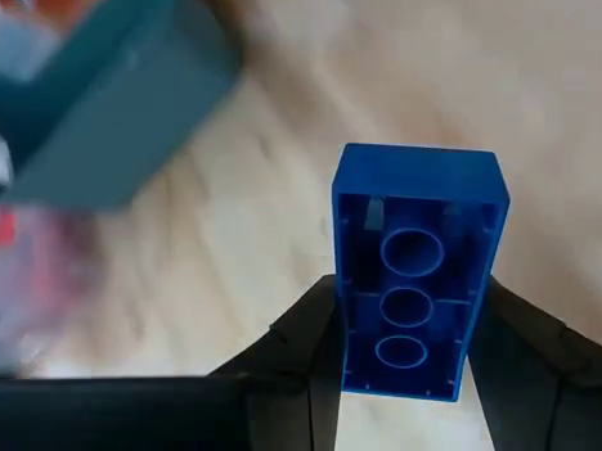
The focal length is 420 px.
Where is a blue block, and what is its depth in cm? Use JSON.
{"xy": [419, 195], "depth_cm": 7.3}
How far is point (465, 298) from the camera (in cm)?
8.6
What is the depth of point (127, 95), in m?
0.251
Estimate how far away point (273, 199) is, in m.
0.272
